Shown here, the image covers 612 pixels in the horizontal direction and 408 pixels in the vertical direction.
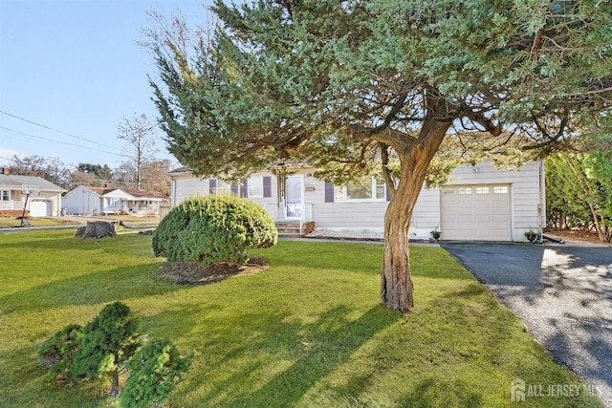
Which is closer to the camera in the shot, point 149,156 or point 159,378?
point 159,378

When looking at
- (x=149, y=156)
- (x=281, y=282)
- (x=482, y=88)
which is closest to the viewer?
(x=482, y=88)

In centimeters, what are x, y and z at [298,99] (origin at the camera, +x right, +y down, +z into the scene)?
(-6, -80, 224)

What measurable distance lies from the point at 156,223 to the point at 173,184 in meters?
10.1

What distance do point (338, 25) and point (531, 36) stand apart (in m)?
1.35

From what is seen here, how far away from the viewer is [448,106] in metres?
3.11

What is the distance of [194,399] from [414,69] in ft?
10.1

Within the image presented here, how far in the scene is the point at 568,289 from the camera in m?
5.20

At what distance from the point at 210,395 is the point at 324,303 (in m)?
2.35

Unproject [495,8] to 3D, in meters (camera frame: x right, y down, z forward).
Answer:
(1.05, -1.08, 1.61)

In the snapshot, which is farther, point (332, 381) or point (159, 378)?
point (332, 381)

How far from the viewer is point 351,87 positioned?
219 centimetres

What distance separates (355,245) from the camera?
32.2ft

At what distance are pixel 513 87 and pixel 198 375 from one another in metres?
3.50

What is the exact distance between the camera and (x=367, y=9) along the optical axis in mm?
2135

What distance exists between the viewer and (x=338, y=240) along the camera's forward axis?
11.0 metres

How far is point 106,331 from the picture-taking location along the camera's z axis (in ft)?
8.54

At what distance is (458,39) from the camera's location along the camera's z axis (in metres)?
1.76

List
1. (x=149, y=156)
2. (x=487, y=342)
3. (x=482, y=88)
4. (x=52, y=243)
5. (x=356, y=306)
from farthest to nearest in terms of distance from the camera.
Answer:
(x=149, y=156), (x=52, y=243), (x=356, y=306), (x=487, y=342), (x=482, y=88)

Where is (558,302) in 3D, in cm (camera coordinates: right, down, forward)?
(397, 155, 458)

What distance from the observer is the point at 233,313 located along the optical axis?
4.18 metres

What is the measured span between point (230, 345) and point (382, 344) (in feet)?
5.52

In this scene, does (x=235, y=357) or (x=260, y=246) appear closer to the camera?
(x=235, y=357)
